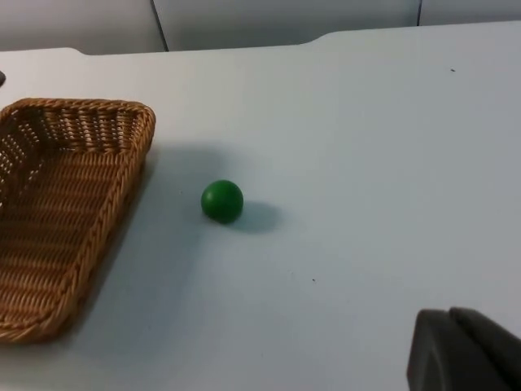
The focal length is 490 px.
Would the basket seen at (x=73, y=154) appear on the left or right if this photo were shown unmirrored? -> left
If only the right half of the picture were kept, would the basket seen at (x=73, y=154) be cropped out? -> yes
